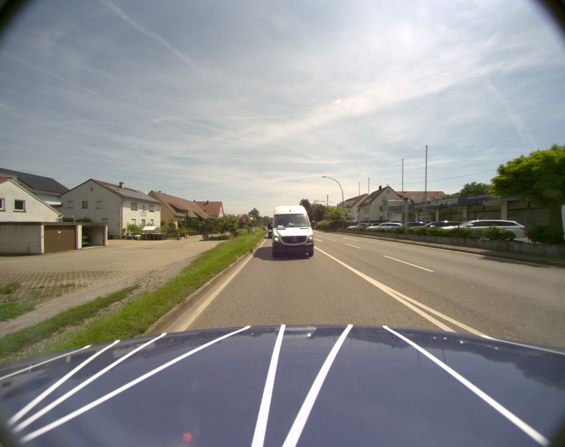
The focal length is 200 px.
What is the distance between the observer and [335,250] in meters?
12.6

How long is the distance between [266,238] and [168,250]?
33.1 ft

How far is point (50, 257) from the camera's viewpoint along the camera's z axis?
15090 millimetres

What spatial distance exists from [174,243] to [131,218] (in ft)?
44.6

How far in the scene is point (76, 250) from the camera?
59.5 feet

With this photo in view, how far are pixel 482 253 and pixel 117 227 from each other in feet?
135

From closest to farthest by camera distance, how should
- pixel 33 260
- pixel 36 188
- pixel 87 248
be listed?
pixel 33 260
pixel 87 248
pixel 36 188

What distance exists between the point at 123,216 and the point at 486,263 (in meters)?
40.7

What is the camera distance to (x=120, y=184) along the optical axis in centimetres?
3526

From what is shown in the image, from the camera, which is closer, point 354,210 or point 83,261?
point 83,261

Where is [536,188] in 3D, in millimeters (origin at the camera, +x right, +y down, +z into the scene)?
(9810, -1427, 7683)

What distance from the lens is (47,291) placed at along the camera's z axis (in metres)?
6.62

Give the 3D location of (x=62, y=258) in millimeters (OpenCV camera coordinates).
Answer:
(-15767, 2336, 14147)

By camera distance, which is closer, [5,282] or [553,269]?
[553,269]

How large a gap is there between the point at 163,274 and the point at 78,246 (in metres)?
16.5

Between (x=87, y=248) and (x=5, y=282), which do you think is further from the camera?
(x=87, y=248)

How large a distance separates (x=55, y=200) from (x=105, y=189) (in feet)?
33.8

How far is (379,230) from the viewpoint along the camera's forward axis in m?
21.2

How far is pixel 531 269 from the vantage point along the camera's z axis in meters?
6.49

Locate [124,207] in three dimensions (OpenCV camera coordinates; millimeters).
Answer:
(-25292, -2950, 31597)

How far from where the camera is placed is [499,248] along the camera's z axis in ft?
30.2

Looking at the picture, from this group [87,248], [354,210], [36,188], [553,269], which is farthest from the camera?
[354,210]

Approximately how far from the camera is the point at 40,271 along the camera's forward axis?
9.72 metres
